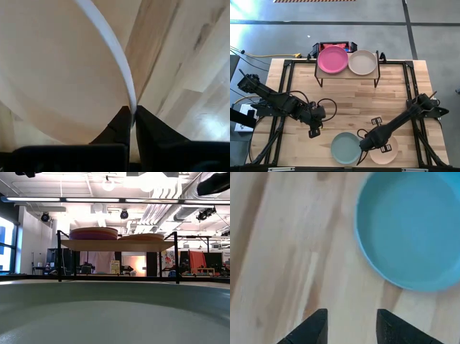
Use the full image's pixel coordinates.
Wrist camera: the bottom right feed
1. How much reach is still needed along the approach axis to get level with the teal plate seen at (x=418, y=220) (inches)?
~9.3 in.
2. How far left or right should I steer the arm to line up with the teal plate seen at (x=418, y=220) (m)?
0.106 m to the right.
